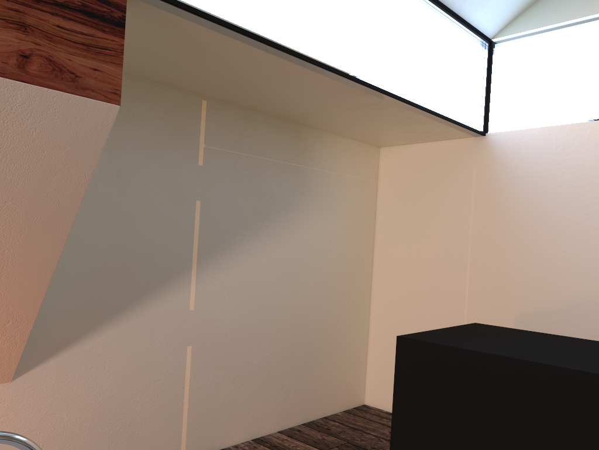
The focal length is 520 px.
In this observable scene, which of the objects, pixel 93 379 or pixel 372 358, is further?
pixel 372 358

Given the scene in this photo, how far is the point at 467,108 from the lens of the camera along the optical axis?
3.21 meters

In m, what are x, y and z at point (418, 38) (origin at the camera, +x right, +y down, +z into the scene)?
(0.64, -1.11, 2.80)

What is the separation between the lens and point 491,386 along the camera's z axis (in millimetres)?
2071

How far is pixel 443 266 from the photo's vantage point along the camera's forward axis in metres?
3.44

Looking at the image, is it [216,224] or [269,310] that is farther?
[269,310]

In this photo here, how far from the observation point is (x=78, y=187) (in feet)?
5.42

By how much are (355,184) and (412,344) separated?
1589 mm

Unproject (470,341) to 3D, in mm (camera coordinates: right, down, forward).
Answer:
(763, 429, 2319)

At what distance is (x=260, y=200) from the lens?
119 inches

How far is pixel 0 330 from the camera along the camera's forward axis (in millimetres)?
1880

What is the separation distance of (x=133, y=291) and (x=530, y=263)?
223cm

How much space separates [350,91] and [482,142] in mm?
1220

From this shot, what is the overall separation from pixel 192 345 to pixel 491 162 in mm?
2120

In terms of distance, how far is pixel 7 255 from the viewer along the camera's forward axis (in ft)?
5.50

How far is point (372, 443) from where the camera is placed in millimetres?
3123

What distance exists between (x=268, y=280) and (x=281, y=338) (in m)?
0.39

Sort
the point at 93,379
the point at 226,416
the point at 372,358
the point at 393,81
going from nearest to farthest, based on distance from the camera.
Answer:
the point at 93,379 → the point at 393,81 → the point at 226,416 → the point at 372,358

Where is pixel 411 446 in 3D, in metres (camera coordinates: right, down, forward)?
(0.50, 0.90, 2.33)

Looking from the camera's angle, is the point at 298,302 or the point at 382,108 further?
the point at 298,302

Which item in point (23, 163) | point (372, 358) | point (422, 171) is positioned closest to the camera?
point (23, 163)

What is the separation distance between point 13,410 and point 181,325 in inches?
32.6

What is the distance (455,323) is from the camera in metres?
3.38
